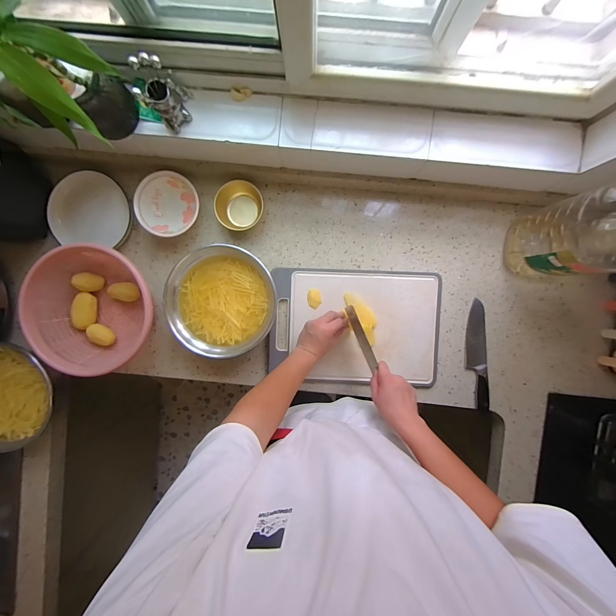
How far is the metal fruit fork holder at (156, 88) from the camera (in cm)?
51.6
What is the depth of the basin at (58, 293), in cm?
67.5
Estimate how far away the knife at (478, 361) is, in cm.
71.4
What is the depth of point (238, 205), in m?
0.67
